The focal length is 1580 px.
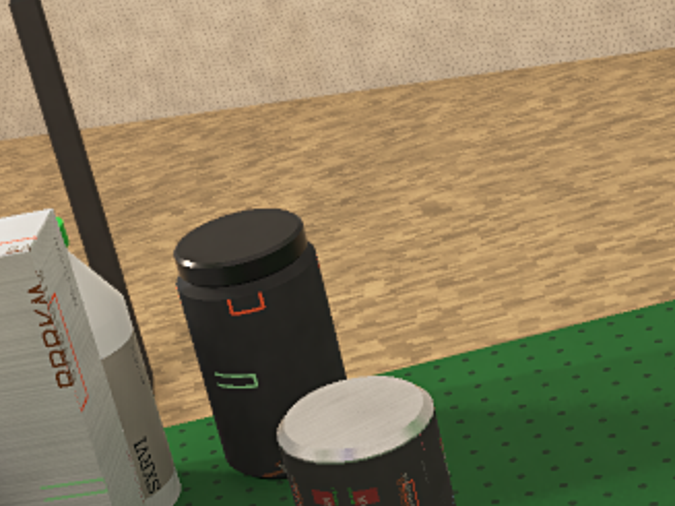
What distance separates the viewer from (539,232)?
9.633 ft

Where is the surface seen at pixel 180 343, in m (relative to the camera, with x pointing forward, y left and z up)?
(2.832, 0.281, -0.163)

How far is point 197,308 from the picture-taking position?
0.872 meters

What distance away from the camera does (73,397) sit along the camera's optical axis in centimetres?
77.1

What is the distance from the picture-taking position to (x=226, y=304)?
86.1cm

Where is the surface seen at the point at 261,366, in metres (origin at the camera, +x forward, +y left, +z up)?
(0.875, 0.042, -0.063)

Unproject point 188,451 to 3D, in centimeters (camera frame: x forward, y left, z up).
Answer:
(96.5, 9.1, -12.2)

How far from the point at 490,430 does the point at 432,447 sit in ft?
0.631

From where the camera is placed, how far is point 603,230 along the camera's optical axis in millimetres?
2884

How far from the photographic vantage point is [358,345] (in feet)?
8.772

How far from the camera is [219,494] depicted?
0.910m

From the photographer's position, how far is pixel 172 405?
2.617 m

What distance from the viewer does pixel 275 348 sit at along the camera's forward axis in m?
0.872
